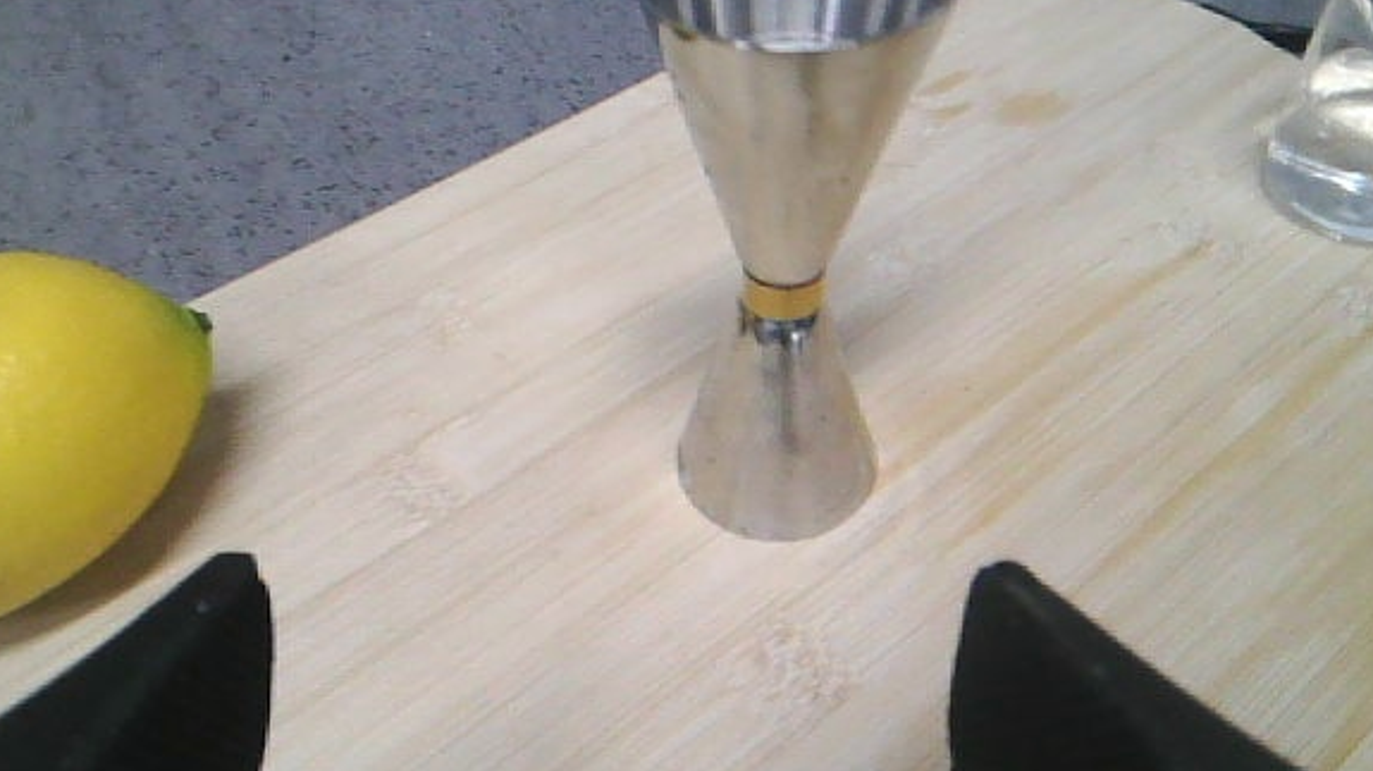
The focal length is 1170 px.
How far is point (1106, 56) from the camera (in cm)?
34.5
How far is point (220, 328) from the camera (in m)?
0.289
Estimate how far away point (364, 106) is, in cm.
38.7
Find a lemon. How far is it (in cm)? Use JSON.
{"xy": [29, 380], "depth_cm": 20.2}
